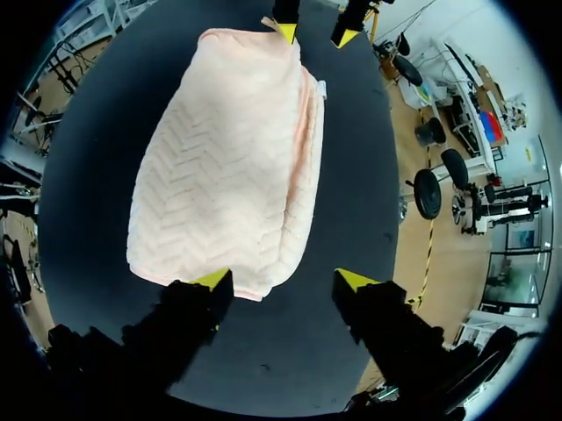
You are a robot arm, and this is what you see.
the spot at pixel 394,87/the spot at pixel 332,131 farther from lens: The spot at pixel 394,87.
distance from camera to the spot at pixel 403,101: 126.9 cm.
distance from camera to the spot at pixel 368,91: 27.3 cm.
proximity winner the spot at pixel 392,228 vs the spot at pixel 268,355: The spot at pixel 268,355.
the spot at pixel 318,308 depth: 21.7 cm.
